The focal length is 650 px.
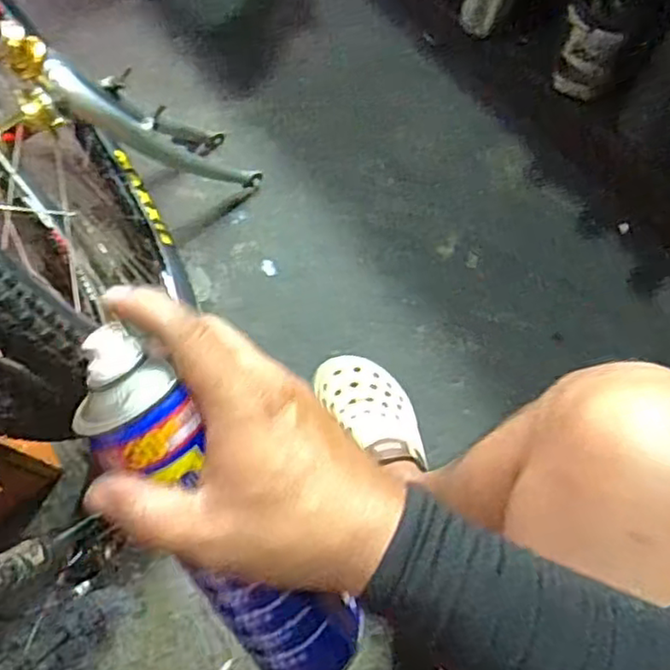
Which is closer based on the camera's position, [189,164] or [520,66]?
[189,164]

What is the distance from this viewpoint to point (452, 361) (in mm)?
972

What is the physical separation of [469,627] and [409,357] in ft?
2.234

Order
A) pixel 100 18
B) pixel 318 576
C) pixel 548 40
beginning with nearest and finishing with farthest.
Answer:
1. pixel 318 576
2. pixel 548 40
3. pixel 100 18

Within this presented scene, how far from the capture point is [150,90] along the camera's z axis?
1051 mm

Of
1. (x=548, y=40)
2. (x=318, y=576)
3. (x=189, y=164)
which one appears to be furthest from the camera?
(x=548, y=40)

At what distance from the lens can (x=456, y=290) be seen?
100.8 centimetres

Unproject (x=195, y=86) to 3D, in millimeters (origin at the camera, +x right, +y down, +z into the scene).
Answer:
(-240, -428, 1062)

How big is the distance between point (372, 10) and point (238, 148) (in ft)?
1.306

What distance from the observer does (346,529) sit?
0.296 metres

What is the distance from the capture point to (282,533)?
0.292m

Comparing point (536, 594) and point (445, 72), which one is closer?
point (536, 594)

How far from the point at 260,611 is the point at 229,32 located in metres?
1.015

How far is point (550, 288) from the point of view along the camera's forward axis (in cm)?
102.9

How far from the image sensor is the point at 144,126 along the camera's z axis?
0.761 m

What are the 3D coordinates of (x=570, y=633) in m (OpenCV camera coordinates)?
(0.101, 0.126, 0.306)

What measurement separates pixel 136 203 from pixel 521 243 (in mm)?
598

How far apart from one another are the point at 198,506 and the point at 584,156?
3.116 feet

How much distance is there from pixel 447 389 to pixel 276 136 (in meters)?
0.499

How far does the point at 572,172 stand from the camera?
1.062 m

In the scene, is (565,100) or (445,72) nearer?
(565,100)

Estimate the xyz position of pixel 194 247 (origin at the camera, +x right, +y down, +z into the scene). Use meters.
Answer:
(-0.218, -0.140, 0.987)

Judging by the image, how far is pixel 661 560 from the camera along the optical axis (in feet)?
1.192
